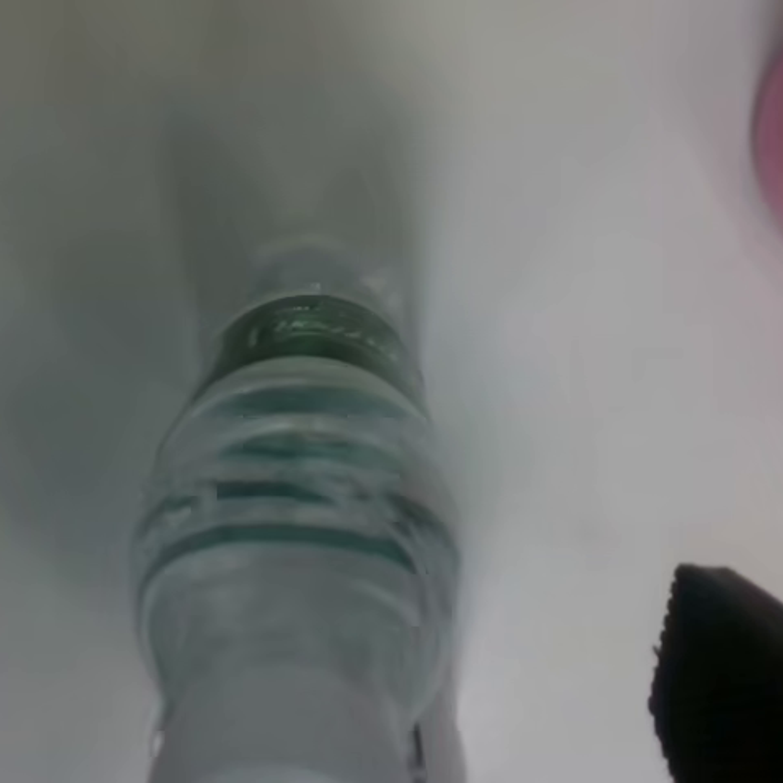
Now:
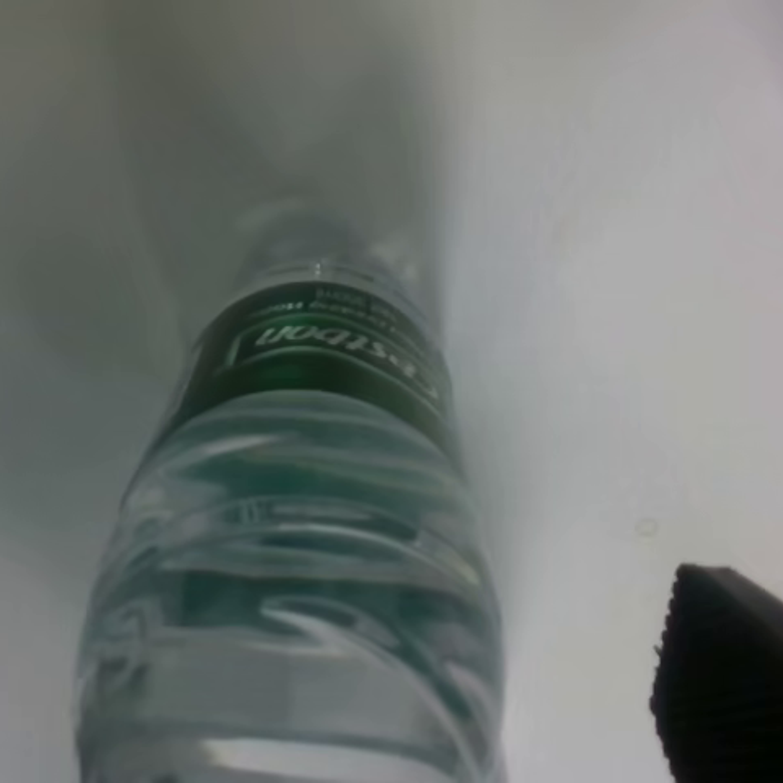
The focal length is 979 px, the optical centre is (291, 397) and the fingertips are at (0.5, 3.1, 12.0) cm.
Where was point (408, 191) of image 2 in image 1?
[393, 233]
